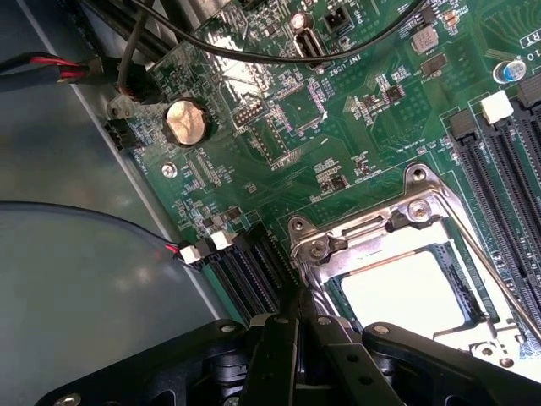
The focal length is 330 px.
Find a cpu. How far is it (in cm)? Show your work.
Location: (405, 292)
Endpoints: (359, 320), (448, 282)
Size in pixels = √((448 − 359)² + (320 − 282)²) = 97 px
Actual size ≈ 4.2 cm
Depth = focal length × actual size / size in pixels = 330 × 4.2 / 97 = 14.3 cm
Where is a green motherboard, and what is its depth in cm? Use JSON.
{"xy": [279, 128], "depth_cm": 14.4}
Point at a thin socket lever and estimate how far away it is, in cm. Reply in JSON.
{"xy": [507, 297], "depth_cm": 13.5}
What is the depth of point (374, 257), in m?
0.142
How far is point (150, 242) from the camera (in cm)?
16.6
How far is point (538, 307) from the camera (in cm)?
13.2
